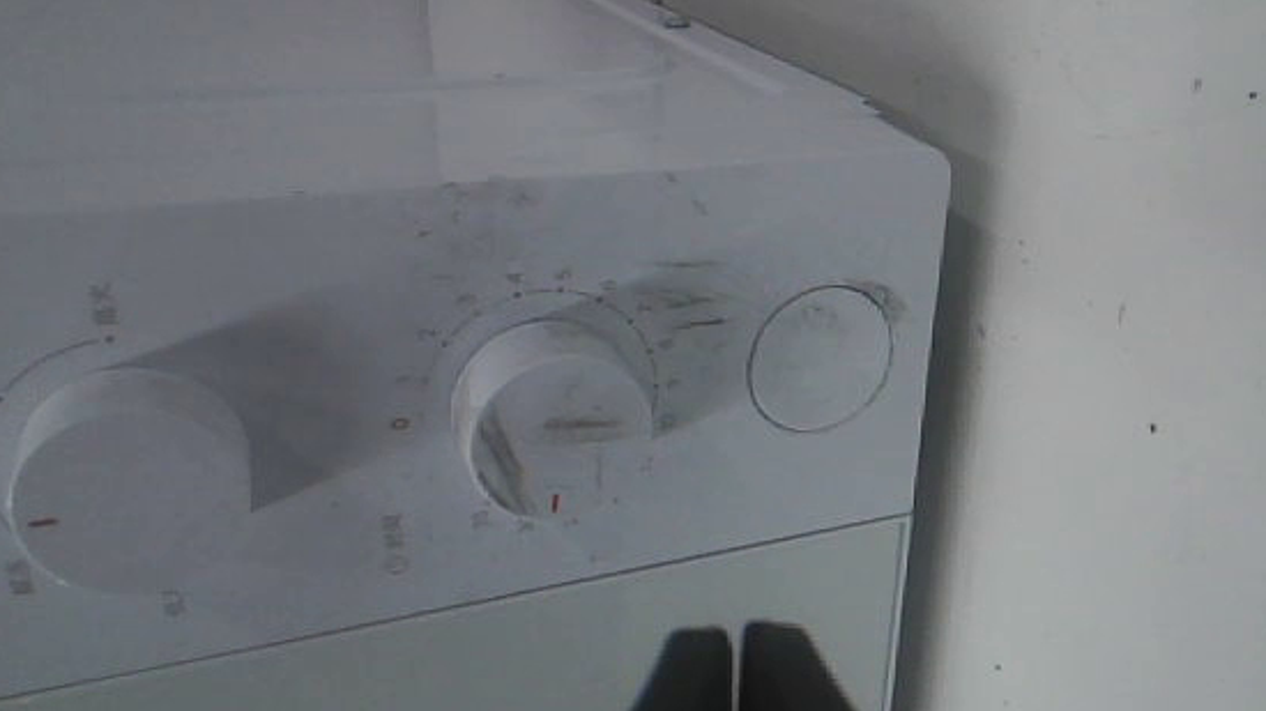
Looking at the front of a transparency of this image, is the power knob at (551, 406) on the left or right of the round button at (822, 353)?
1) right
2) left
2

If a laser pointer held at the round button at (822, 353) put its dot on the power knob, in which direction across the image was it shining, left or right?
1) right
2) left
2

